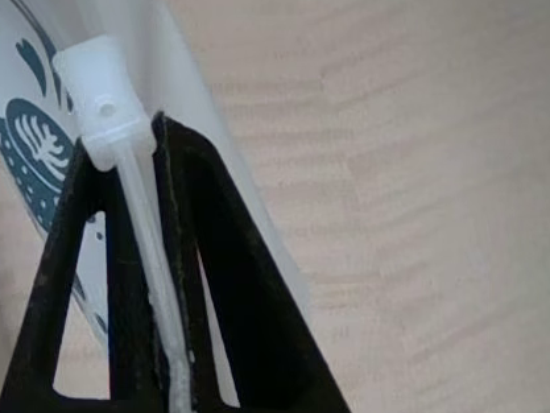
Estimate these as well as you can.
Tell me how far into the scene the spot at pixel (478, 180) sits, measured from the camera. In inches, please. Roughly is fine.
13 inches

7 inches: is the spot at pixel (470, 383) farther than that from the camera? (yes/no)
yes

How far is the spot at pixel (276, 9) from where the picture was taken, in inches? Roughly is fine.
13 inches

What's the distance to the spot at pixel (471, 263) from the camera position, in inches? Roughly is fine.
13 inches

